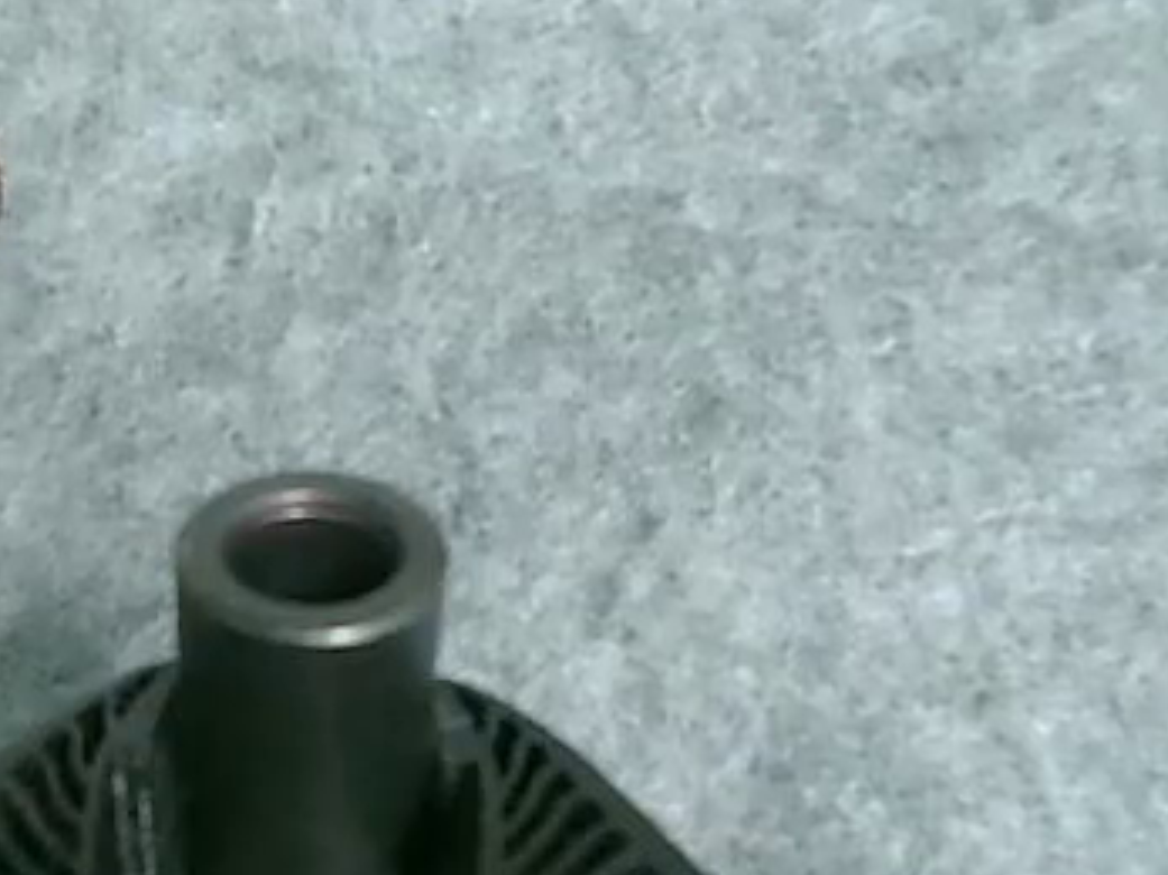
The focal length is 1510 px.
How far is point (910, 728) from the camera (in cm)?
16.1
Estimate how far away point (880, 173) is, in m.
0.191
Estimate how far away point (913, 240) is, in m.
0.186
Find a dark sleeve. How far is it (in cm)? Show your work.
Position in the image: (304, 779)
Opposite edges: (163, 722), (439, 731)
Apparent span = sqrt((439 - 163)^2 + (731 - 722)^2) = 276 px
Physical span ≈ 2.1 cm
Depth = focal length * physical span / apparent span = 1510 * 2.1 / 276 = 11.5 cm
